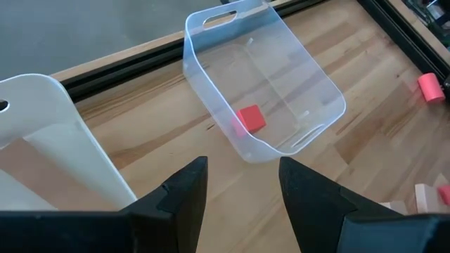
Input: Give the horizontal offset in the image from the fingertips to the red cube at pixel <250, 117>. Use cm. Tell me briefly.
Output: 2.0 cm to the right or so.
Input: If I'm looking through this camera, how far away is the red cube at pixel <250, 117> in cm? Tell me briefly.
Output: About 29.5 cm.
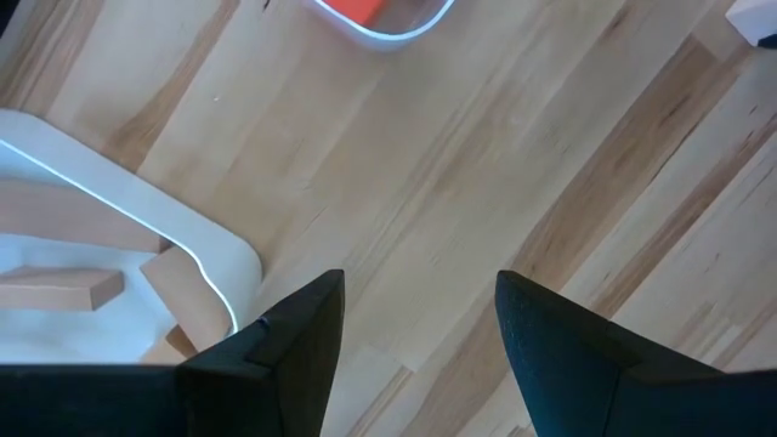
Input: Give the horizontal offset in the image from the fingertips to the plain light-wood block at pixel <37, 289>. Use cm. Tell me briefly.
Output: 20.9 cm to the left or so.
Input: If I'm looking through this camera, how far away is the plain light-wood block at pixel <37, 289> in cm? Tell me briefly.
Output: About 21.9 cm.
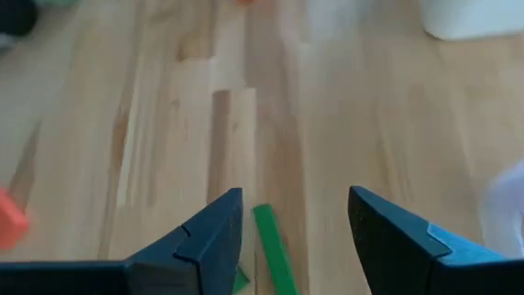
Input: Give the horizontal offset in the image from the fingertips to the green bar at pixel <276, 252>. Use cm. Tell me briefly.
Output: 0.6 cm to the left or so.
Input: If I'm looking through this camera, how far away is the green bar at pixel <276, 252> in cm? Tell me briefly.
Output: About 23.5 cm.
